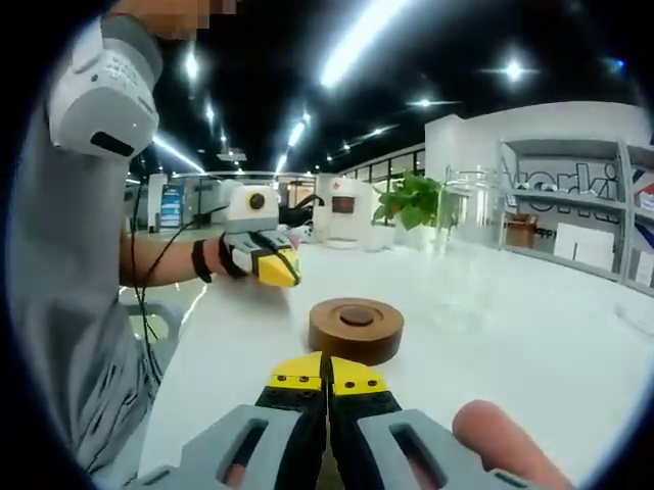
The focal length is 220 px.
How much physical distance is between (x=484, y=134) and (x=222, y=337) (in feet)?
11.445

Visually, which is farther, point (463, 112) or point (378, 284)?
point (463, 112)

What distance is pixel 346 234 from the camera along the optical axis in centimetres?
68.7

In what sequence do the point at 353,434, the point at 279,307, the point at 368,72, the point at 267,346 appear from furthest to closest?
the point at 368,72 > the point at 279,307 > the point at 267,346 > the point at 353,434

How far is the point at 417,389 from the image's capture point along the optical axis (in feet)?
0.367

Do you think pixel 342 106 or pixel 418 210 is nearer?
pixel 418 210

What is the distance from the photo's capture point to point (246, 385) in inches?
4.19

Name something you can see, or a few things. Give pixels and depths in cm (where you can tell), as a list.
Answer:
- clear glass coffee can (468, 209)
- potted plant (414, 203): 73.1 cm

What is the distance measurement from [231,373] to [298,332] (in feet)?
0.250

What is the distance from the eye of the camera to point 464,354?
0.145 meters

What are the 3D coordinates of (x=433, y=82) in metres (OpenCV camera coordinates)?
(1.338, -2.323, 2.041)

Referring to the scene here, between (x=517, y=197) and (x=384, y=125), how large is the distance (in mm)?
2794

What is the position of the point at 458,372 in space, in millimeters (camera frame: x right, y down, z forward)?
(91, 90, 124)

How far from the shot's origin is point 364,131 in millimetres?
3951

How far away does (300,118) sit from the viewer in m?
3.443

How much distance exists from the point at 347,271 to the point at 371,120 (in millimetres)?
4034

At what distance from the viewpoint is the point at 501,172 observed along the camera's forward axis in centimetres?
166.1

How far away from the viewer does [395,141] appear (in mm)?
4242
